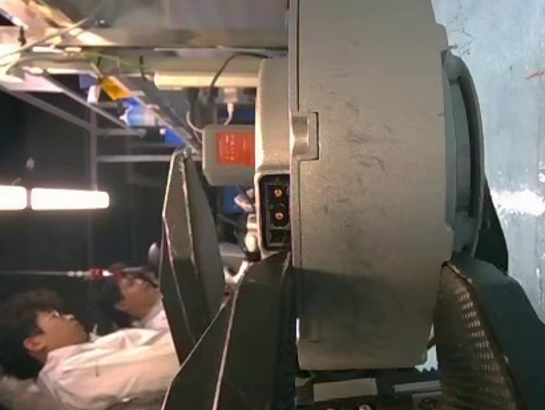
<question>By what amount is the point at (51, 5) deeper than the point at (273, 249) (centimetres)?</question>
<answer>The depth gap between the point at (273, 249) and the farther point at (51, 5) is 70.1 cm.</answer>
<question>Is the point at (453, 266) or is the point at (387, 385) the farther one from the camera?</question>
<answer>When the point at (453, 266) and the point at (387, 385) are compared by camera distance, the farther is the point at (387, 385).</answer>
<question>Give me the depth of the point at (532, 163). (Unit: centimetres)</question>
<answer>The point at (532, 163) appears at a camera distance of 18.5 cm.</answer>
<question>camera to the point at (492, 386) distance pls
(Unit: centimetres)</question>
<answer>The estimated depth of the point at (492, 386) from the camera is 6.6 cm.</answer>
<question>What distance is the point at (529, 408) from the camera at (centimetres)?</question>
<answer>The point at (529, 408) appears at a camera distance of 5.8 cm.</answer>
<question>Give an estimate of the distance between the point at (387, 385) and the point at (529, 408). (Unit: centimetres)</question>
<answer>From the point at (387, 385) to the point at (529, 408) it is 6.6 cm.</answer>
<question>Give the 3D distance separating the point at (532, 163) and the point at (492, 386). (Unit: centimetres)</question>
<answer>As the crow flies, the point at (532, 163) to the point at (492, 386) is 14.1 cm.</answer>
